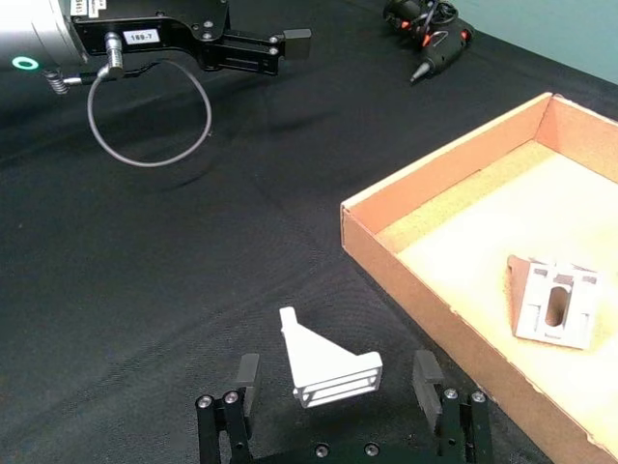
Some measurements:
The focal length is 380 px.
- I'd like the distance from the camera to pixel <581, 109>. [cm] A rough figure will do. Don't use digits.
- Twenty-eight centimetres
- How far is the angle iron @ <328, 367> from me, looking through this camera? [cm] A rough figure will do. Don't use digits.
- Seventeen centimetres
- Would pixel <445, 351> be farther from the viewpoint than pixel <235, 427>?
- Yes
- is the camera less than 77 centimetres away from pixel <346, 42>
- Yes
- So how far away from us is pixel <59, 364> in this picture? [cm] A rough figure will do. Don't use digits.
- Twenty-one centimetres
